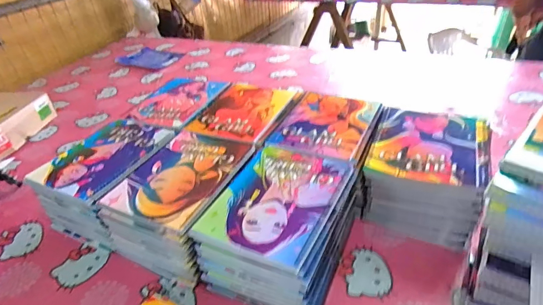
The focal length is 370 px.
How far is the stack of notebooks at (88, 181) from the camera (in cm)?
66.7
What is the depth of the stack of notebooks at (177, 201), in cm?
59.4
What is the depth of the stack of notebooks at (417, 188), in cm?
60.3
